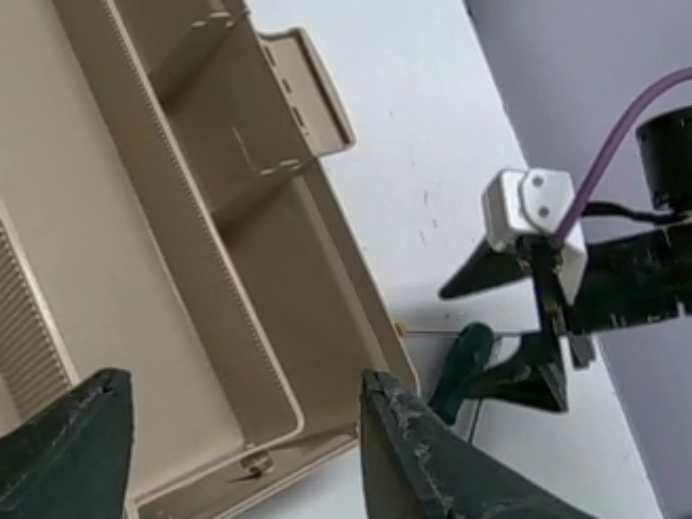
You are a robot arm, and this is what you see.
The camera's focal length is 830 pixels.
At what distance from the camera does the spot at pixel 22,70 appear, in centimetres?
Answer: Roughly 37.7 centimetres
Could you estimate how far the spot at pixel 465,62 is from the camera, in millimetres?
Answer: Roughly 862 millimetres
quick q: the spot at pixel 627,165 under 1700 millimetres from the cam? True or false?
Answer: True
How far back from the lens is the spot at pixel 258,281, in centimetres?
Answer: Roughly 55.1 centimetres
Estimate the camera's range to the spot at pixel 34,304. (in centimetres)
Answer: Roughly 23.1 centimetres
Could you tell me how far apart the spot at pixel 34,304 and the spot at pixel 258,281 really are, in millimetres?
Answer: Roughly 322 millimetres
